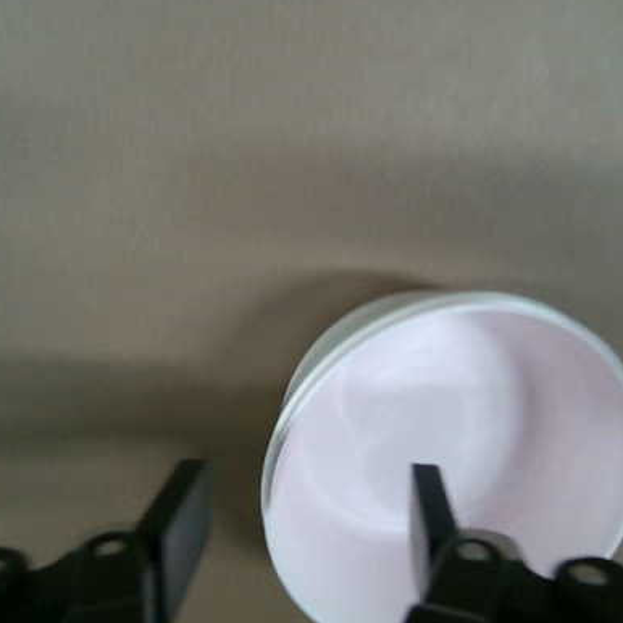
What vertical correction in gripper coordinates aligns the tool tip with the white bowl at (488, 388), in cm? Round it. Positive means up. 2
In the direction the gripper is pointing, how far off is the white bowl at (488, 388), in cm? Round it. 5
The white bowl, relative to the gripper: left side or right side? right
